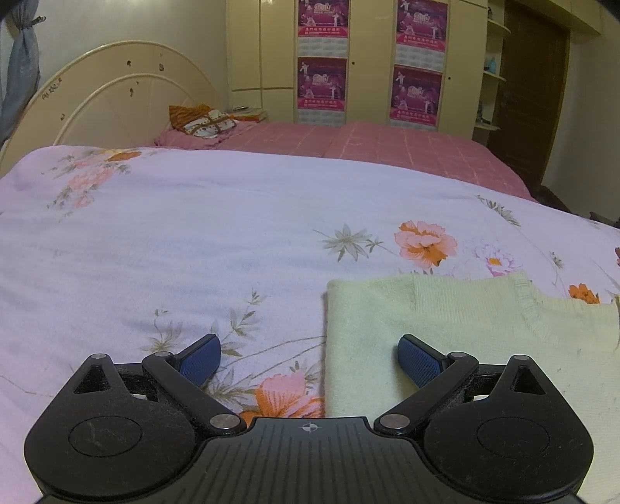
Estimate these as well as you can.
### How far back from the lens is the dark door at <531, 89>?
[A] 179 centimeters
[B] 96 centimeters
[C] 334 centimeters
A

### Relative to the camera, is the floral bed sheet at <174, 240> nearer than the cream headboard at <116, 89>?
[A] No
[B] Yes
B

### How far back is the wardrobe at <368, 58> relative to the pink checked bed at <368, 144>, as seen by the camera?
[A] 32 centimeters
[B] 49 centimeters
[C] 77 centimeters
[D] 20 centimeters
B

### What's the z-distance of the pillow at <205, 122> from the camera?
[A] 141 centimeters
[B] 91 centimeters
A

